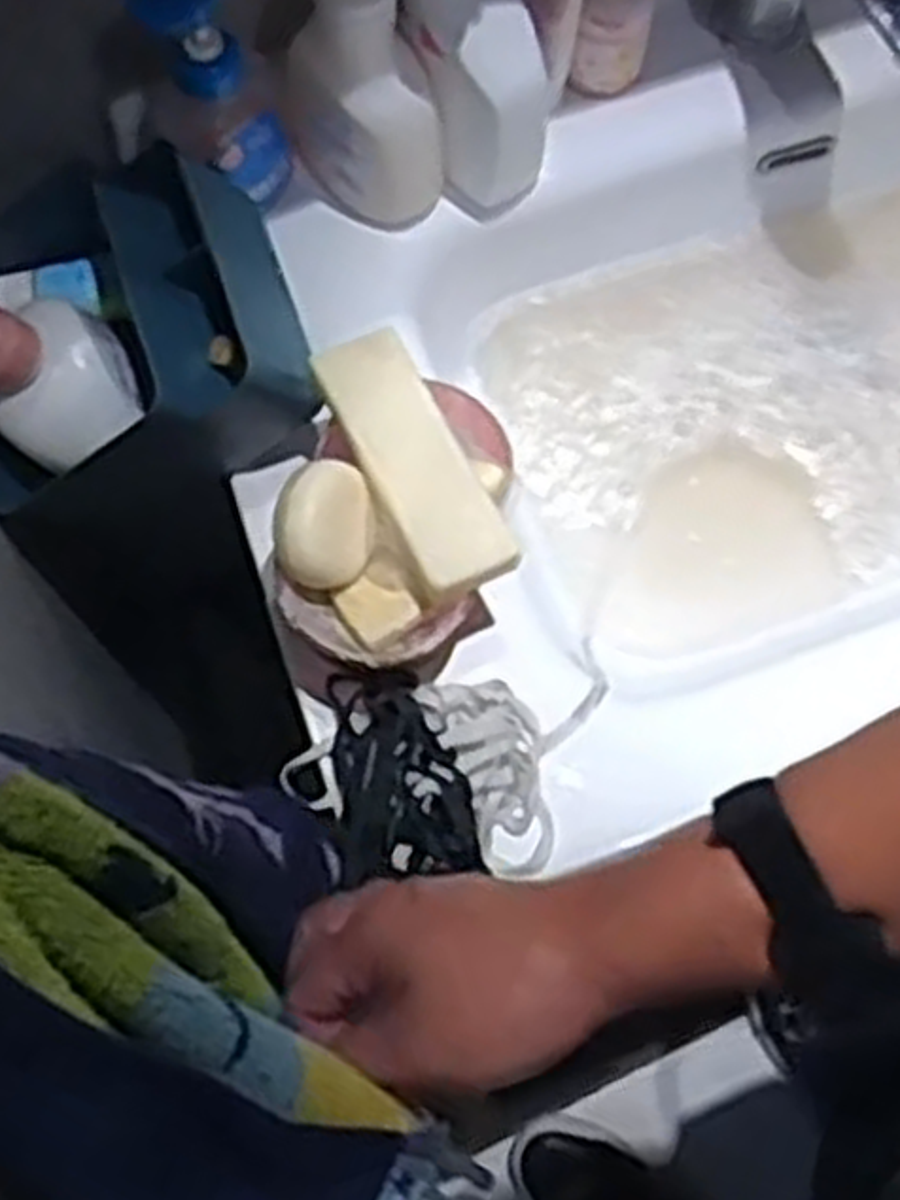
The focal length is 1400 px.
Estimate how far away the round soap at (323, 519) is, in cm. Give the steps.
Opposite edges: (320, 458), (320, 597)
True size ~ 6.7 cm
Size in pixels = 597 - 458 = 139 px
Distance = focal length * true size / size in pixels = 1400 * 6.7 / 139 = 67.5 cm
